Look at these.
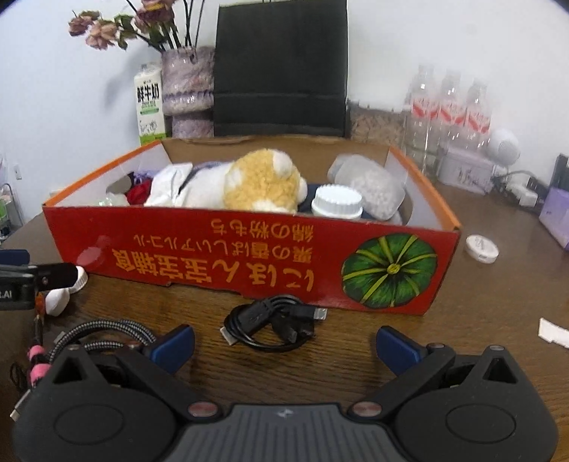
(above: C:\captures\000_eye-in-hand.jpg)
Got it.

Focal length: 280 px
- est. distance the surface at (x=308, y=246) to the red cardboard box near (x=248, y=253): 3.6 cm
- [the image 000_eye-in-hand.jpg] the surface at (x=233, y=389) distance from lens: 12.9 cm
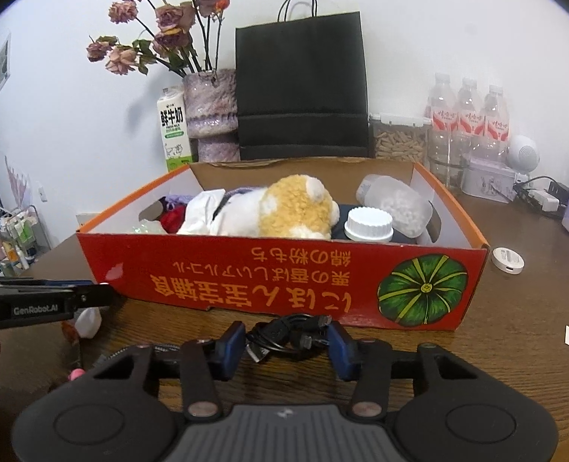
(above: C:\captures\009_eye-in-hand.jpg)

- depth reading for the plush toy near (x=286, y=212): 20.9 cm
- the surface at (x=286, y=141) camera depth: 52.2 cm
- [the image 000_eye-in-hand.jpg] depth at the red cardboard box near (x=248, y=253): 16.6 cm
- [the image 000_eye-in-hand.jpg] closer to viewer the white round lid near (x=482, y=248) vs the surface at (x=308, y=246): the surface at (x=308, y=246)
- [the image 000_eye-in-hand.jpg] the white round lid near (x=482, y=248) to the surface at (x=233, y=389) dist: 26.9 cm
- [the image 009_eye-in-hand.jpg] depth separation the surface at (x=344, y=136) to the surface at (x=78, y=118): 33.3 cm
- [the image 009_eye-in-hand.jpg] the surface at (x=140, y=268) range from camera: 20.0 cm
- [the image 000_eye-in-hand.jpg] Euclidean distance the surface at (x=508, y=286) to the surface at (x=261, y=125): 47.0 cm
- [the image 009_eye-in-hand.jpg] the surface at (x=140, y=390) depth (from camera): 5.4 cm
